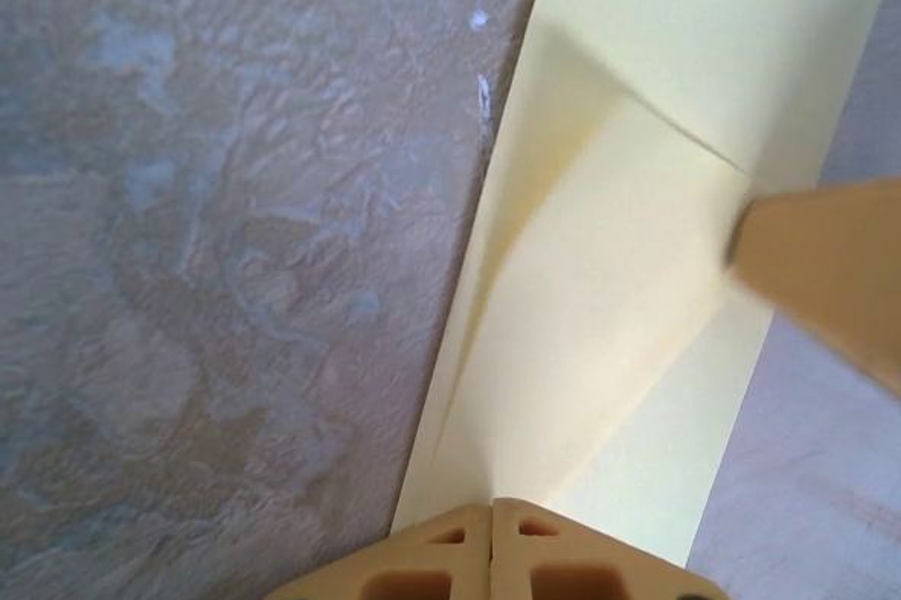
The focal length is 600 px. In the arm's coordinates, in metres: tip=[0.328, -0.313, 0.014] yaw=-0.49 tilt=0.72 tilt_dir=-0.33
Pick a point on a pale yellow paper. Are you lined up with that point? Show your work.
Pale yellow paper: at (692, 52)
Spot straight below the gripper: (484, 526)
Gap right in the picture: about 0.041 m
Gap up in the picture: about 0.070 m
Picture right, in the arm's axes = (cos(yaw), sin(yaw)) = (cos(-0.49), sin(-0.49)) = (0.882, -0.471)
Picture up, in the arm's axes = (-sin(yaw), cos(yaw)) = (0.471, 0.882)
Move = gap right * picture right + gap up * picture up = 0.041 * (0.882, -0.471) + 0.070 * (0.471, 0.882) = (0.069, 0.042) m
New position = tip + move = (0.328, -0.313) + (0.069, 0.042) = (0.397, -0.271) m
Length of the move = sqrt(0.069^2 + 0.042^2) = 0.081 m
Lined up (within 0.02 m)? 0.081 >= 0.02, so no
